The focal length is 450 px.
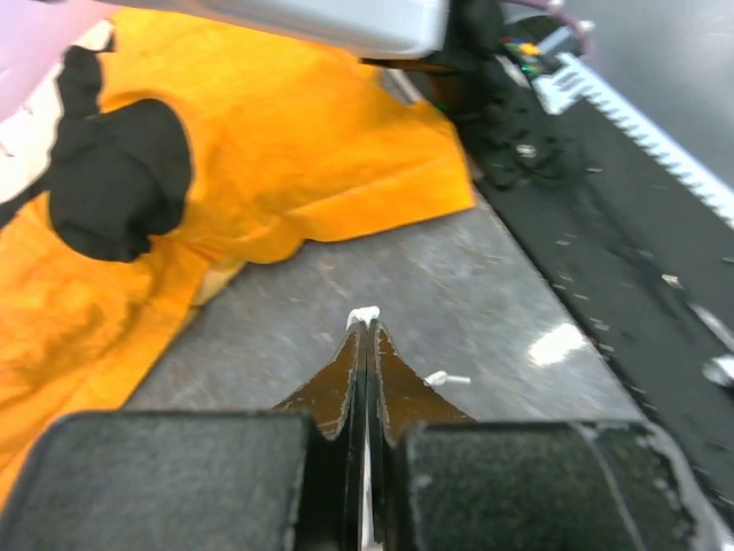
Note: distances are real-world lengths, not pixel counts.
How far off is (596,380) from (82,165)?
1.430 ft

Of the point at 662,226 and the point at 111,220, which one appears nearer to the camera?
the point at 662,226

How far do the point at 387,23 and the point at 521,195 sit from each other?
185mm

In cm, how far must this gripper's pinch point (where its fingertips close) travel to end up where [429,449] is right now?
11.7

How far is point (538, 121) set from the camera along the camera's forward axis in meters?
0.36

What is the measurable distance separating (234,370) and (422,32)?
336mm

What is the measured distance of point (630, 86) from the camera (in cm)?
35.4

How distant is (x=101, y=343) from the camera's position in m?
0.45

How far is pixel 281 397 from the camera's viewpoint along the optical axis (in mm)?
405

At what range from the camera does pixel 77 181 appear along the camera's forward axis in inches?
14.75

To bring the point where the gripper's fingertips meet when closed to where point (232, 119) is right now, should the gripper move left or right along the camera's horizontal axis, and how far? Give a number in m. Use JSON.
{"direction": "left", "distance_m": 0.107}

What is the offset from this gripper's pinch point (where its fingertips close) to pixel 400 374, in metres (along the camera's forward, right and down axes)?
(-0.049, 0.008, 0.003)

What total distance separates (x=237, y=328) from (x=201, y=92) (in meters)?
0.22

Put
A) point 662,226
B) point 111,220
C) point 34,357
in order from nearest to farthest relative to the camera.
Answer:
point 662,226 < point 111,220 < point 34,357

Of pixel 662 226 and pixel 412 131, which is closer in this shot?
pixel 662 226

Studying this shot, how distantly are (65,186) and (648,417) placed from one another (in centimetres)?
47.6

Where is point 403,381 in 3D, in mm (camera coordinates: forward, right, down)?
(96, 6, 22)

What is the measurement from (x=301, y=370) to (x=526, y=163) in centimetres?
26.1

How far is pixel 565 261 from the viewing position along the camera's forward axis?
0.34m

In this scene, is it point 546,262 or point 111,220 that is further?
point 111,220

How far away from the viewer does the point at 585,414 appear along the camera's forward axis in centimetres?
30.0

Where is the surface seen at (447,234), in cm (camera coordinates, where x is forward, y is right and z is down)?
(38.5, 6.3, -3.6)

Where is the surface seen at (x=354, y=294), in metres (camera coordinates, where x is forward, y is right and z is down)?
(0.406, -0.017, 0.015)

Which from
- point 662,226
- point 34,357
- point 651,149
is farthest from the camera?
point 34,357

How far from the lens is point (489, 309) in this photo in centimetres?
35.0

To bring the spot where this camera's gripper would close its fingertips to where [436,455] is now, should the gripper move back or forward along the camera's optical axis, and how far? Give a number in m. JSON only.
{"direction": "back", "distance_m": 0.117}

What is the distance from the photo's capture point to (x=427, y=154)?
366mm
